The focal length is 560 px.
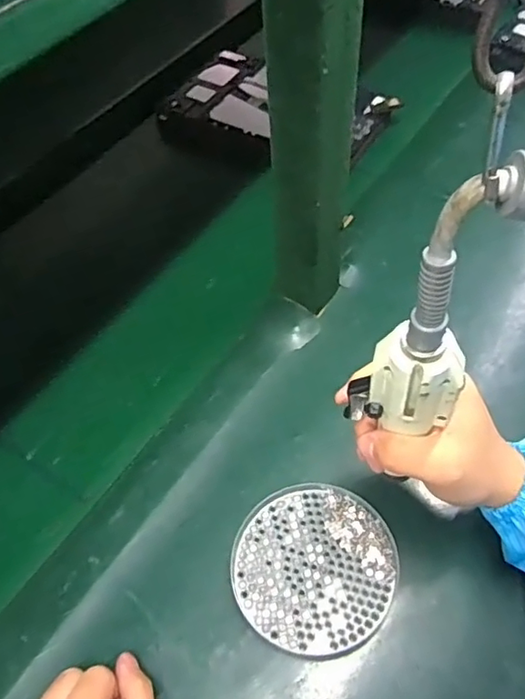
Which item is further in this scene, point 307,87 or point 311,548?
point 311,548

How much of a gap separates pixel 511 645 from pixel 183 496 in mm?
253

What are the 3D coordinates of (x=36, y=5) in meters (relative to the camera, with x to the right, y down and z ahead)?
(-0.333, -0.508, 0.878)

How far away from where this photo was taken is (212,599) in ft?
1.27

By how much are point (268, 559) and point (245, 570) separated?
18 mm

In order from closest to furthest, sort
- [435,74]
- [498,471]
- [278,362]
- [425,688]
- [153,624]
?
[498,471]
[425,688]
[153,624]
[278,362]
[435,74]

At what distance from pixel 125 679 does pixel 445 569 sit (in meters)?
0.22

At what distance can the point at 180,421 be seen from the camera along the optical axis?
0.45 meters

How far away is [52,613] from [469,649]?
28.5cm

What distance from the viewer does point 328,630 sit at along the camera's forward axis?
35.6 centimetres

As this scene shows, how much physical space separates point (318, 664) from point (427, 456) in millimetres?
166

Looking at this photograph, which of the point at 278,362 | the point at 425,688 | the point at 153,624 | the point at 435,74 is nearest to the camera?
the point at 425,688

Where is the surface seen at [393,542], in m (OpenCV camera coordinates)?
(0.092, 0.136, 0.379)

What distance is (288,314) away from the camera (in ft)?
1.71

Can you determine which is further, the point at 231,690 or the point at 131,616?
the point at 131,616

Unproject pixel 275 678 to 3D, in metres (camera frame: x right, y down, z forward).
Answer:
(0.008, 0.212, 0.344)

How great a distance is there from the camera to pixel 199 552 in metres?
0.40

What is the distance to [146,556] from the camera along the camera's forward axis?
401 millimetres

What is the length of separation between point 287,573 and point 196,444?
0.12 metres

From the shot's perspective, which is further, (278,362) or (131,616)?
(278,362)

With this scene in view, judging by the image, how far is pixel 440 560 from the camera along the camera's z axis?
0.38 meters

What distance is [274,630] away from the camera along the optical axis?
1.175ft

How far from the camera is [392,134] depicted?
687 millimetres
